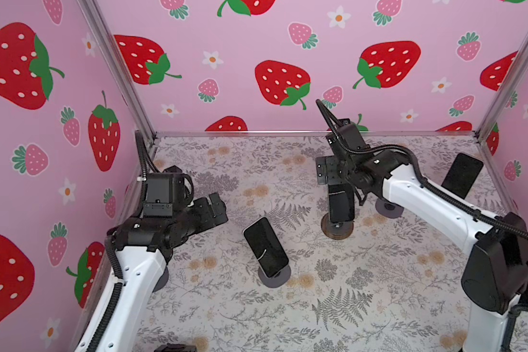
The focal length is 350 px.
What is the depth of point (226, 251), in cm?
95.6
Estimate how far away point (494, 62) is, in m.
1.06
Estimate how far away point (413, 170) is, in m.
0.60
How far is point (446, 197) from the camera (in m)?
0.54
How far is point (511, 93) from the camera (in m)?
1.11
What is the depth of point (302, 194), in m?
1.08
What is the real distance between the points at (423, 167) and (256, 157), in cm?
55.3
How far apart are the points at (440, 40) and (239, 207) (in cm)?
76.6
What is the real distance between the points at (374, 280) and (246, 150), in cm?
58.9
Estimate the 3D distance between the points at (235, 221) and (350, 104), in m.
0.54
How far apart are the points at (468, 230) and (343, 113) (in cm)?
75.8
